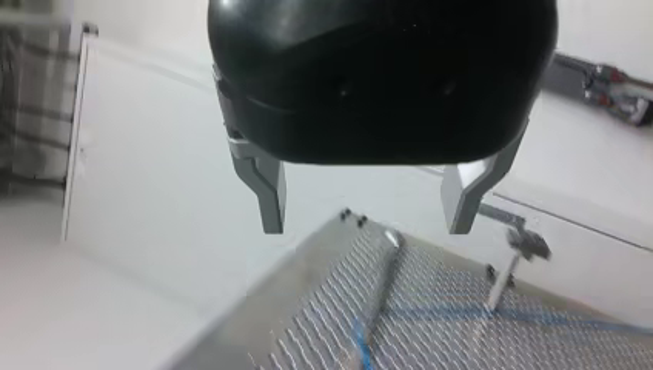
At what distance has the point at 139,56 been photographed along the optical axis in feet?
4.55

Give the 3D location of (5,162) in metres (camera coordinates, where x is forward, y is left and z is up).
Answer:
(1.759, 1.226, 0.139)

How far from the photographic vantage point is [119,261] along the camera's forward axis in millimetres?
1586

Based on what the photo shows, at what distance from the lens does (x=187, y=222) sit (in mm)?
1465

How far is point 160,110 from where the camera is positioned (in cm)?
139.2

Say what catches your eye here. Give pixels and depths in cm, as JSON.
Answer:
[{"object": "upright post", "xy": [381, 284], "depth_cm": 28.8}]

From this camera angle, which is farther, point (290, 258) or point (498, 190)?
point (498, 190)

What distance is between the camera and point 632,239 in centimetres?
109.9

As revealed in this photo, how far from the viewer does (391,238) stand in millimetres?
282

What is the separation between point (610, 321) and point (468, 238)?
52.5 cm

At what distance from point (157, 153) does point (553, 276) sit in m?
1.16

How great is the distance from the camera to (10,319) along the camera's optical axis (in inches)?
49.12

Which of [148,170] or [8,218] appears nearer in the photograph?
[148,170]

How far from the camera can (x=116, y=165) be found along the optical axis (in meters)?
1.50

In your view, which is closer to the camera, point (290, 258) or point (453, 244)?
point (290, 258)

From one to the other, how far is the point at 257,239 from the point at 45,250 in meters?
0.77

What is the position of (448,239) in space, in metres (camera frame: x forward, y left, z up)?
(1.221, -0.306, -0.105)

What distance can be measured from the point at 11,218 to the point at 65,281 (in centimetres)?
44.3
